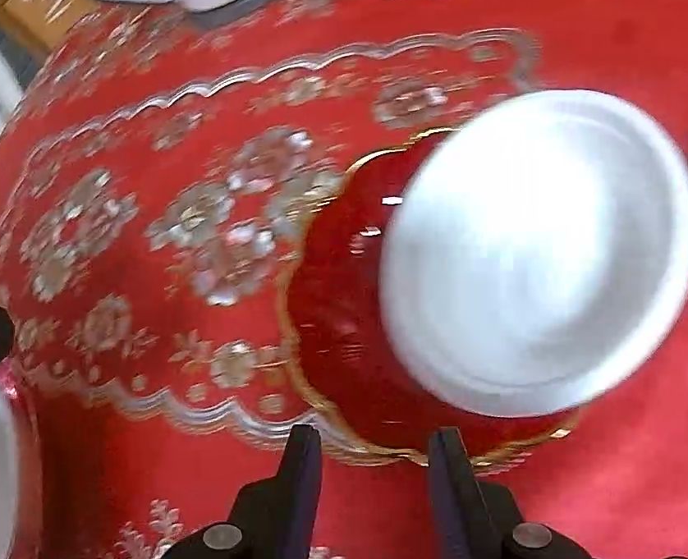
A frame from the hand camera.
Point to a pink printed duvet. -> pink printed duvet not visible
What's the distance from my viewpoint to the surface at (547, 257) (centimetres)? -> 20.8 cm
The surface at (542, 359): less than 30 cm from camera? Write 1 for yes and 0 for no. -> 1
